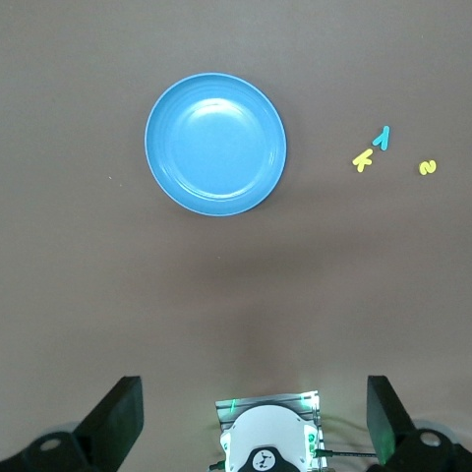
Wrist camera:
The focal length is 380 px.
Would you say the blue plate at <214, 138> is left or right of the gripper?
Left
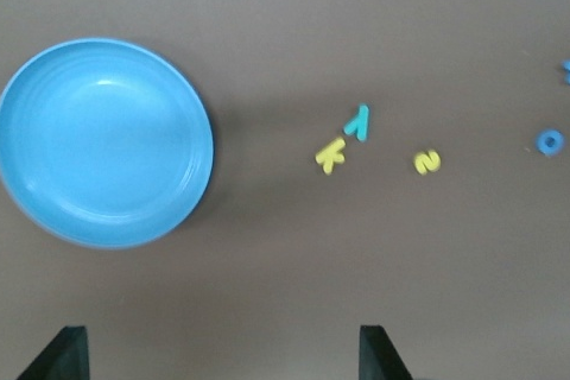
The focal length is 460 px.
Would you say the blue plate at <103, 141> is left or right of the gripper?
Left
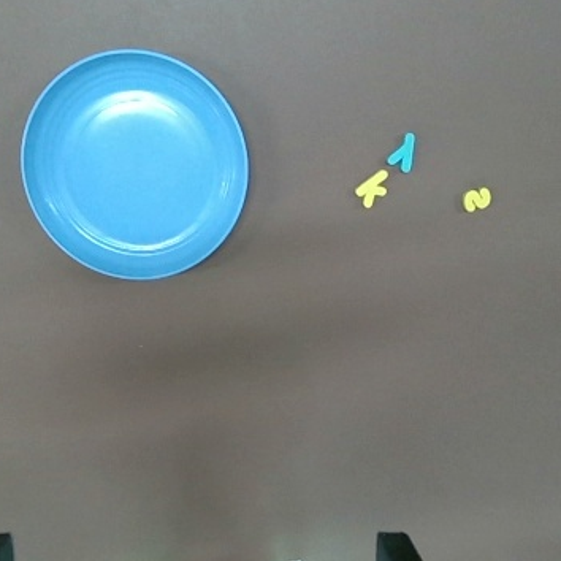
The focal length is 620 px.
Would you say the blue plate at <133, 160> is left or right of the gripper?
Left
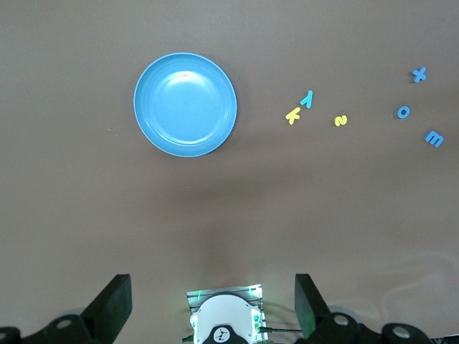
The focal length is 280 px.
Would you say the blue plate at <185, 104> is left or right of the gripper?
Left
